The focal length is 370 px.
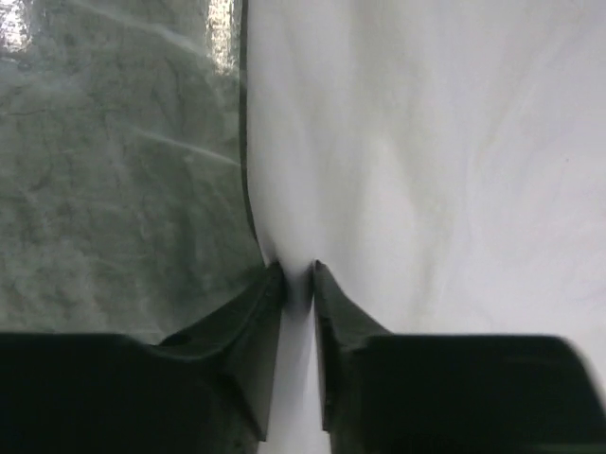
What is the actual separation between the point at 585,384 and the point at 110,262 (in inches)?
5.26

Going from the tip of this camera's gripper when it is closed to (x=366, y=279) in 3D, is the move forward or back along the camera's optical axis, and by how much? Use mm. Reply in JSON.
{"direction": "forward", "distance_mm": 20}

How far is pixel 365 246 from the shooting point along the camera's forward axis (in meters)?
0.163

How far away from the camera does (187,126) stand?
4.79 inches

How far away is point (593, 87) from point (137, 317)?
0.222m

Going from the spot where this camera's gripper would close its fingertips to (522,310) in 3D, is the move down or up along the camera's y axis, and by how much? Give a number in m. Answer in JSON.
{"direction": "down", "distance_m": 0.030}

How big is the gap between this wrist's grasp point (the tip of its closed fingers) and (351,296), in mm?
34

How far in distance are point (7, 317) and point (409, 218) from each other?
0.154 metres

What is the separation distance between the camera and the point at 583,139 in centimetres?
18.2

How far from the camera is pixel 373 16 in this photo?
0.416 ft

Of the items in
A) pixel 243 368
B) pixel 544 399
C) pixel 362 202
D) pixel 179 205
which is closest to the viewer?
pixel 544 399

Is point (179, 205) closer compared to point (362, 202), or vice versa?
point (179, 205)

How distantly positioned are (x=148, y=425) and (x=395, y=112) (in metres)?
0.133

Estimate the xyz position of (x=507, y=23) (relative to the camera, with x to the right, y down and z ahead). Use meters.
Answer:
(0.079, -0.081, 0.147)

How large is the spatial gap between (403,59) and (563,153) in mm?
104

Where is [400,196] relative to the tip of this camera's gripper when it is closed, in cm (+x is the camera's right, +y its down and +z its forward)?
(4.4, -3.1, 1.0)

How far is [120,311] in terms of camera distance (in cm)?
13.5

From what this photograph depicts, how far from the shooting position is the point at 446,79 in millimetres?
146

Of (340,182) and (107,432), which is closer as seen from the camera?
(107,432)

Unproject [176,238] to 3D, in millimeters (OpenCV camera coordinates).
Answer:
(-48, 5, 133)

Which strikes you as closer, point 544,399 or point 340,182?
point 544,399

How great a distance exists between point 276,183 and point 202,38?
0.053 m

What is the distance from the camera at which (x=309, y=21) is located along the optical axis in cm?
12.1

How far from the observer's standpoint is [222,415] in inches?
2.42

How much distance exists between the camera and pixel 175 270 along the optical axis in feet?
0.451

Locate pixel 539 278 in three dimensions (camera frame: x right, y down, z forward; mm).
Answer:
(128, 30, 206)

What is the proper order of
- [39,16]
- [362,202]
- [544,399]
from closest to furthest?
[544,399]
[39,16]
[362,202]
